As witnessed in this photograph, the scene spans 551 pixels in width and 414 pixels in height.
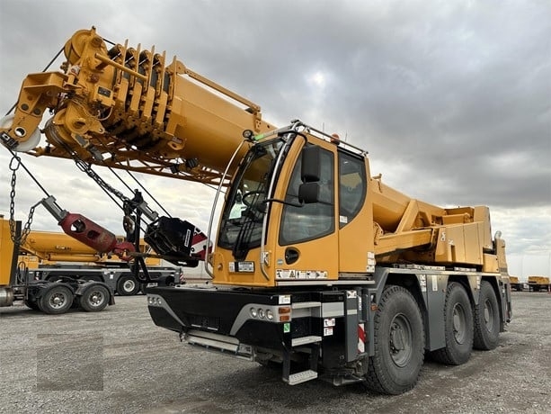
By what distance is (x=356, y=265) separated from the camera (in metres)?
5.09

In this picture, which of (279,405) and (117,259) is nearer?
(279,405)

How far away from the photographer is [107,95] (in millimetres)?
4514

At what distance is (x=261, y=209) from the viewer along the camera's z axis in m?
4.46

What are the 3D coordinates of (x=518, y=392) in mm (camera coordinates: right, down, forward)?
(3081, 2356, 5426)

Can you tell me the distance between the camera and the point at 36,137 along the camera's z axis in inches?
184

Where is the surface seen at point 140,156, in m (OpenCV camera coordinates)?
(-1.69, -0.64, 5.36)

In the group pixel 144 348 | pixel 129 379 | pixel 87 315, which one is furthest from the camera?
pixel 87 315

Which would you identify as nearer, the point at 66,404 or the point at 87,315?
the point at 66,404

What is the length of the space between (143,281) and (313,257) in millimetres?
2420

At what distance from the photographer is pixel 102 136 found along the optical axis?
15.9 feet

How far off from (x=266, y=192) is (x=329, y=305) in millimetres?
1367

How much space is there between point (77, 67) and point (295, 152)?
8.10 ft

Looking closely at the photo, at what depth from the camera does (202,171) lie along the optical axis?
5.86 meters

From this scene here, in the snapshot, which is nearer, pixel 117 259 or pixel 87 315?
pixel 87 315

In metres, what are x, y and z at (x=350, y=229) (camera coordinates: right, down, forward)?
(0.88, 0.26, 5.07)

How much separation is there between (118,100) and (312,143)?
7.09 feet

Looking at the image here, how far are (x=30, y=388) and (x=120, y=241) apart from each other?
2.17 metres

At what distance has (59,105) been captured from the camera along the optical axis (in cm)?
461

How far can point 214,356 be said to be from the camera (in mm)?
7165

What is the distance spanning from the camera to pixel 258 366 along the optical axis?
6574 mm

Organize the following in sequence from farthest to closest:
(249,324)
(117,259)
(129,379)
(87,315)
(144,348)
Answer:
(117,259) > (87,315) > (144,348) > (129,379) > (249,324)

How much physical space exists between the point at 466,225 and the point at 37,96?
731cm
